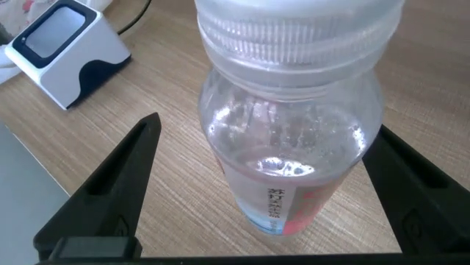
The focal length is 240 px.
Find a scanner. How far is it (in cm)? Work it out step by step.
Location: (66, 51)
Edges: (39, 17), (98, 85)
Size in the image = sqrt((98 - 39)**2 + (85 - 17)**2) = 90 px
Actual size ~ 10.7 cm
Distance = focal length * actual size / size in the image = 240 * 10.7 / 90 = 28.5 cm
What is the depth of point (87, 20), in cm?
27.8
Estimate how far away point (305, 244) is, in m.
0.209
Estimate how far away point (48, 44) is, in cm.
28.3
